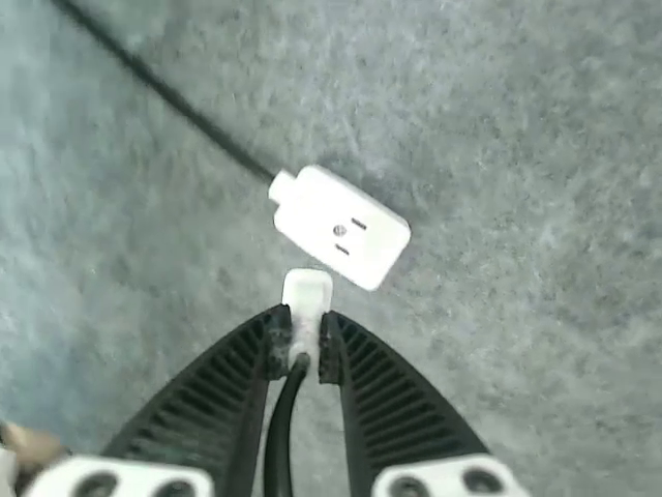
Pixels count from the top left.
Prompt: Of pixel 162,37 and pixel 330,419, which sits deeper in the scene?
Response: pixel 330,419

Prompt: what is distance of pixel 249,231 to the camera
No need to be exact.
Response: 0.20m

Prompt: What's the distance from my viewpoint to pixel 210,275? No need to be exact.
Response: 0.21m

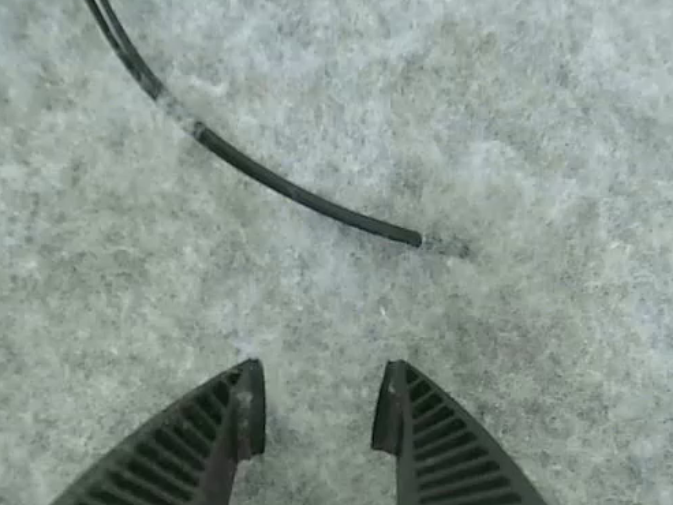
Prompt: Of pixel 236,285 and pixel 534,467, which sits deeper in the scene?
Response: pixel 534,467

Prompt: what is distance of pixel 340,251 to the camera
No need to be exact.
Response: 0.14m

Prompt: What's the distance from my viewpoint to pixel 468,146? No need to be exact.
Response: 0.15m

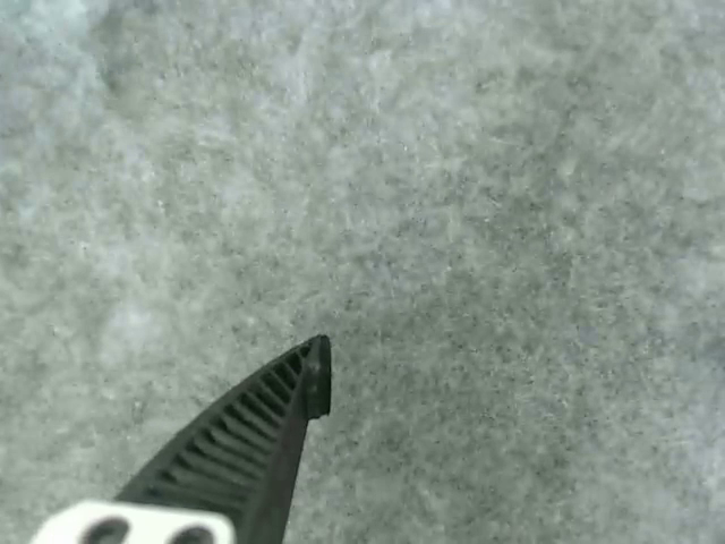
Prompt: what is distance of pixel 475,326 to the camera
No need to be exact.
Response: 0.13m

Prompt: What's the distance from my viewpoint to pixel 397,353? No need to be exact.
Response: 0.13m

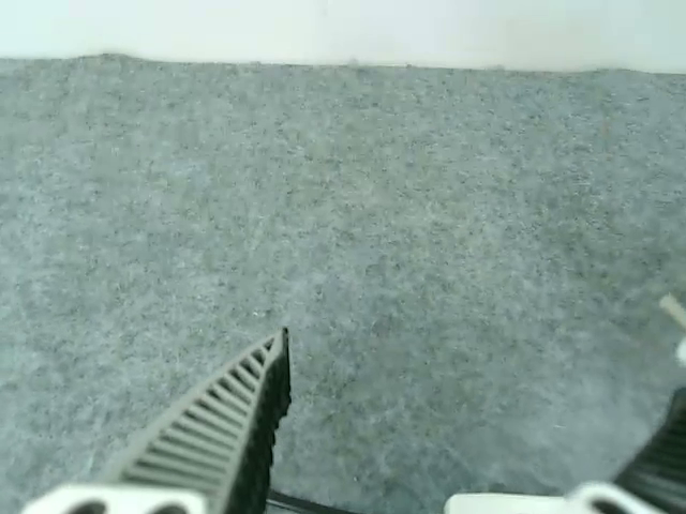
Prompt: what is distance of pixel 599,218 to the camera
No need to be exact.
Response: 0.32m

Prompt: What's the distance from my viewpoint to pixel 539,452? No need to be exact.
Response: 0.23m

